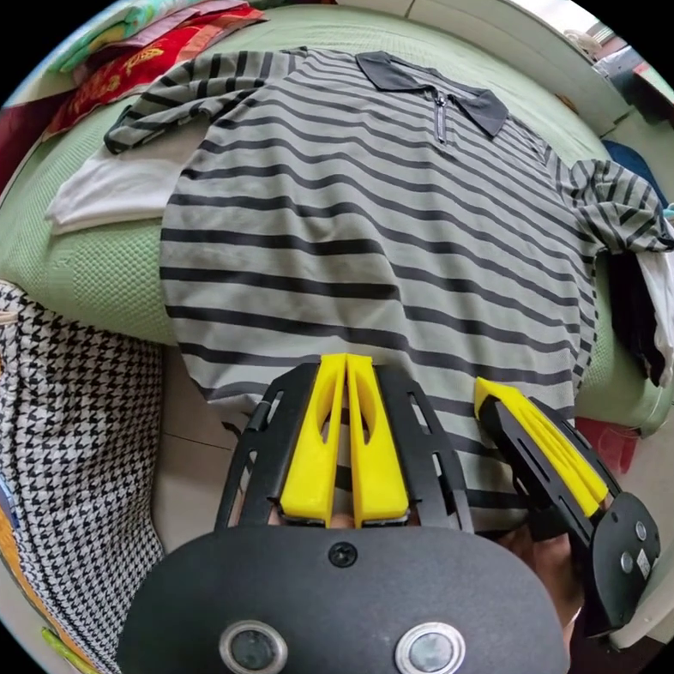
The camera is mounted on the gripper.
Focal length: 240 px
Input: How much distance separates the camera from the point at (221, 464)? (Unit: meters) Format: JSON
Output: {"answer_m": 0.541}
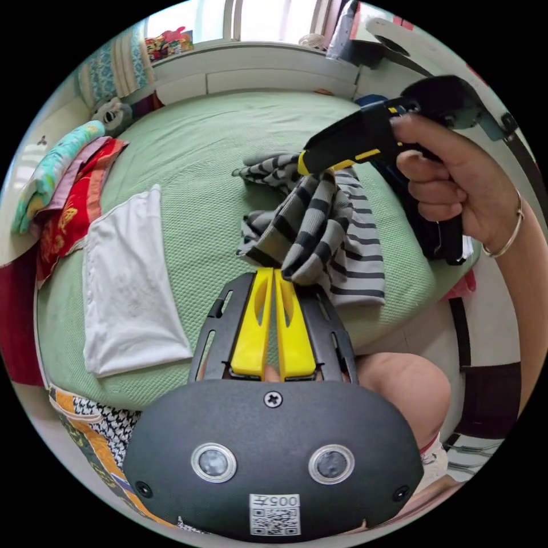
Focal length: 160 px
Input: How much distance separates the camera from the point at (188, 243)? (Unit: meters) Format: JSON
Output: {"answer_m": 0.259}
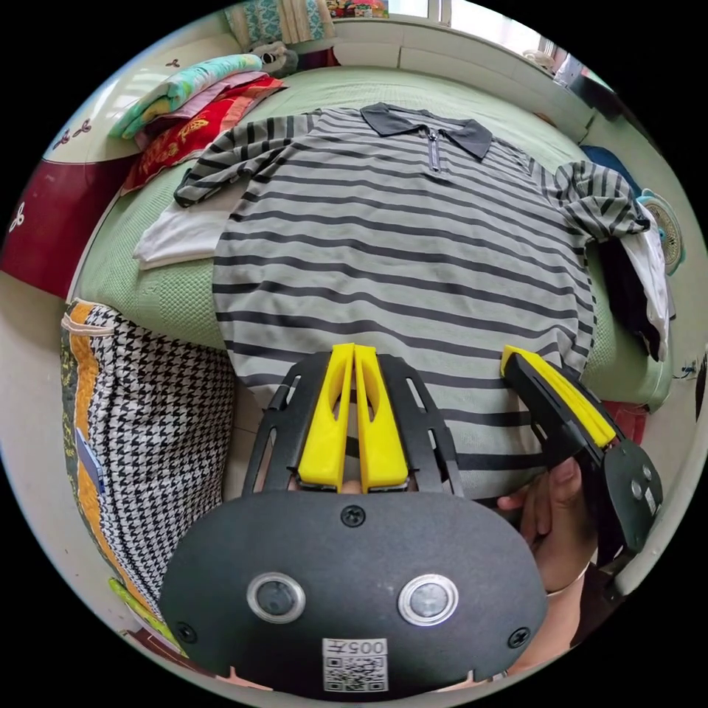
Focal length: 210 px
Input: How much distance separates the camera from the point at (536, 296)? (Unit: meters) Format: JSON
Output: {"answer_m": 0.194}
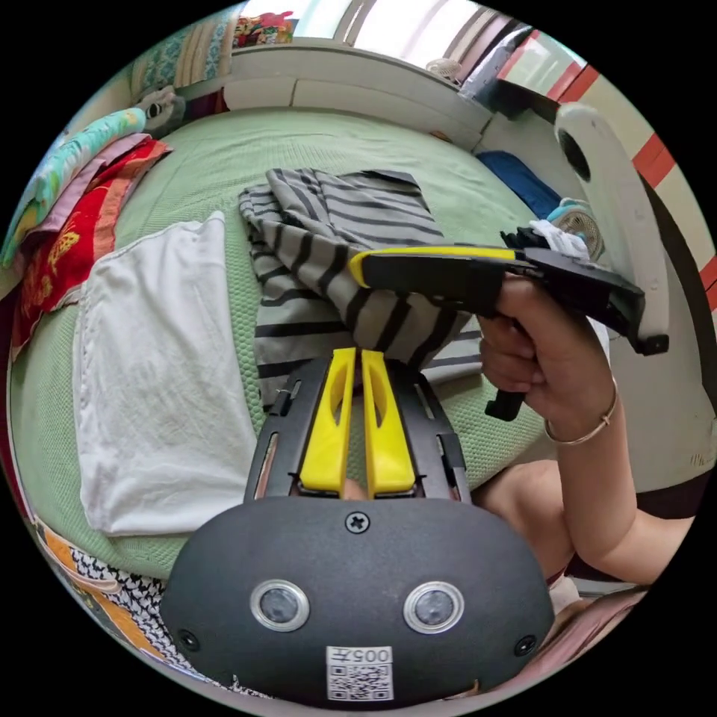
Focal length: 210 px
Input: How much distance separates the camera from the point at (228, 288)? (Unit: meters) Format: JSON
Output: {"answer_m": 0.197}
